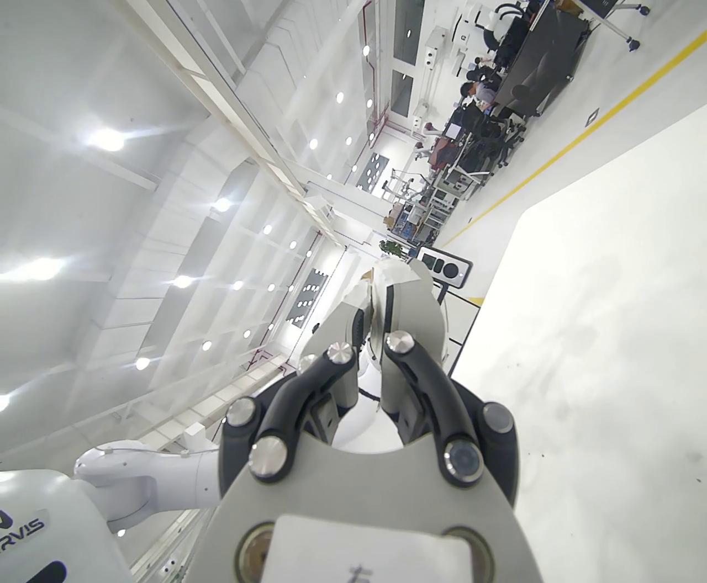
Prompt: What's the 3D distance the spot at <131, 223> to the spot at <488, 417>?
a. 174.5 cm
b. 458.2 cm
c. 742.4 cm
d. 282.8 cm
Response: b

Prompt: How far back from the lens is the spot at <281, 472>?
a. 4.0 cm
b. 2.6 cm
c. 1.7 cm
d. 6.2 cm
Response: d

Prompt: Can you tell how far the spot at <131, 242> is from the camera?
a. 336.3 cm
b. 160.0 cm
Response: a

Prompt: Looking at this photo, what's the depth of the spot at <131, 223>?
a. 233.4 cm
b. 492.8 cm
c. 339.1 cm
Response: c

